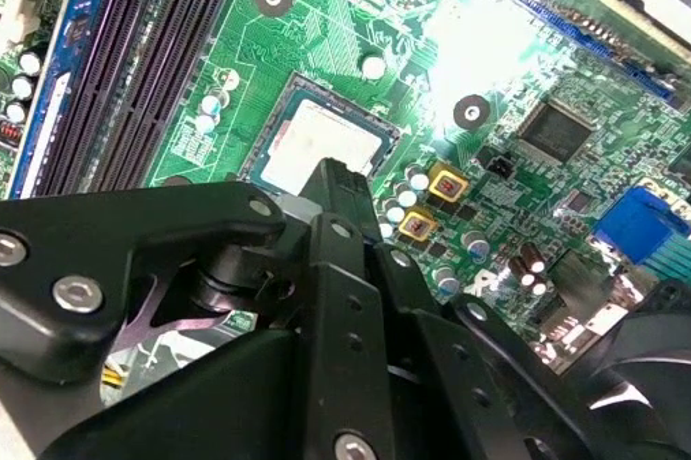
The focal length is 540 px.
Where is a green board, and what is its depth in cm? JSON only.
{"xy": [452, 40], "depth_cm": 17.2}
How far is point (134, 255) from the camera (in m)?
0.087
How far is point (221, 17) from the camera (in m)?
0.169
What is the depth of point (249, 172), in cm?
19.2
